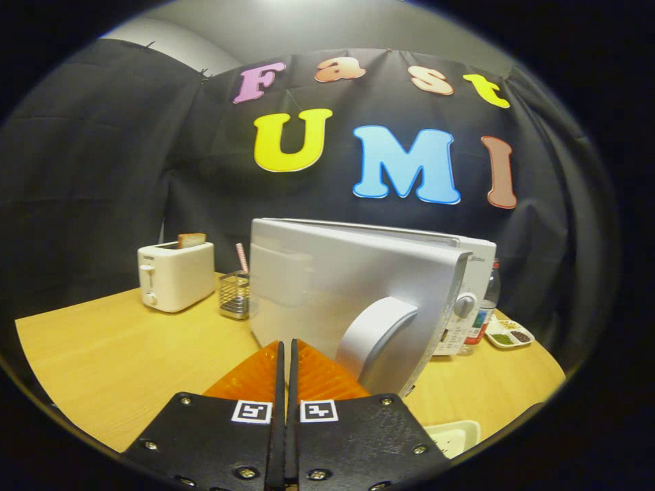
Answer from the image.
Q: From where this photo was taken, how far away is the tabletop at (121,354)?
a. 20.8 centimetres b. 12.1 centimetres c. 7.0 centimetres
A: a
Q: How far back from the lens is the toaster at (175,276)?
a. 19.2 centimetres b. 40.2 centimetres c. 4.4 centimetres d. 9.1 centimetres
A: b
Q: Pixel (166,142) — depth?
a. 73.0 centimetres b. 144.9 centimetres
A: a
